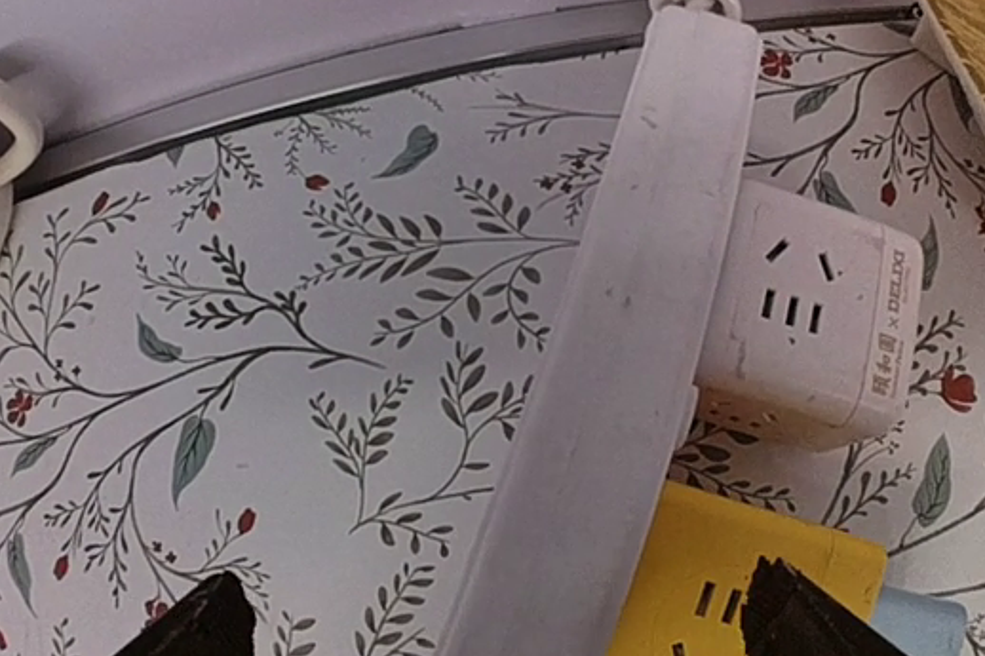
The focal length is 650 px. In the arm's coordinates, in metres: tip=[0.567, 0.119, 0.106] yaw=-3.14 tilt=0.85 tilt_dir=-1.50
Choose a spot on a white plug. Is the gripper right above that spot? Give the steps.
White plug: at (805, 360)
Where the gripper would land: (503, 603)
Gap right in the picture ≈ 0.071 m
Gap up in the picture ≈ 0.048 m
Picture right, in the arm's axes = (cos(yaw), sin(yaw)) = (cos(-3.14), sin(-3.14)) = (-1.000, -0.002)
Picture up, in the arm's axes = (-sin(yaw), cos(yaw)) = (0.002, -1.000)
Move = gap right · picture right + gap up · picture up = 0.071 · (-1.000, -0.002) + 0.048 · (0.002, -1.000) = (-0.071, -0.048) m
Goal = tip + move = (0.567, 0.119) + (-0.071, -0.048) = (0.496, 0.071) m
Length of the move = √((-0.071)² + (-0.048)²) = 0.086 m
Lined up (within 0.02 m)? 0.086 ≥ 0.02, so no
